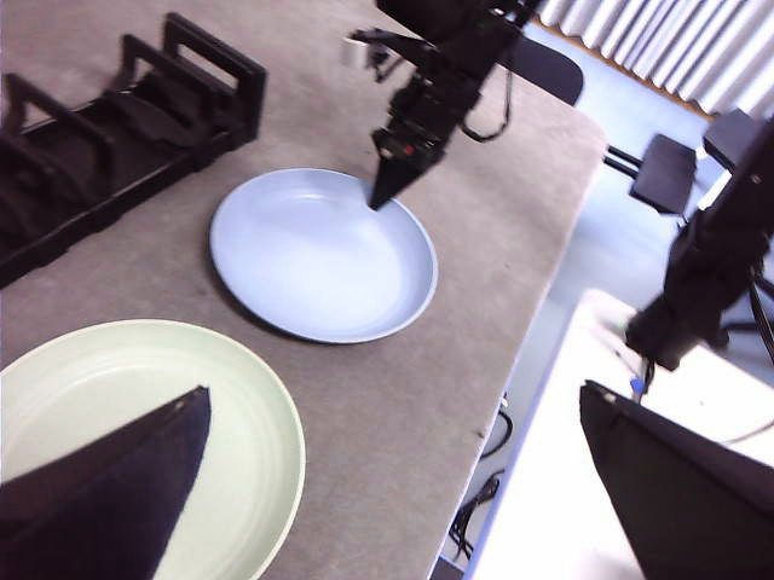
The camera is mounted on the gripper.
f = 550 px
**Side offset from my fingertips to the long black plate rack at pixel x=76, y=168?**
It comes to 269 millimetres to the left.

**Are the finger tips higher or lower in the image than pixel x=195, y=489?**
In the image, the finger tips appear higher than pixel x=195, y=489.

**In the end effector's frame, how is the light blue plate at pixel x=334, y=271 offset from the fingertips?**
Move 57 millimetres to the left, 87 millimetres down and 362 millimetres forward.

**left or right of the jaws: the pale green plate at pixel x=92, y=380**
The pale green plate at pixel x=92, y=380? left.

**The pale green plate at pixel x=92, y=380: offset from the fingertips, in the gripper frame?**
Using the gripper's own axes, the move from the fingertips to the pale green plate at pixel x=92, y=380 is 201 millimetres to the left, 112 millimetres down and 207 millimetres forward.

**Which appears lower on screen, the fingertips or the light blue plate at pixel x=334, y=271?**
In the shot, the fingertips appear lower than the light blue plate at pixel x=334, y=271.

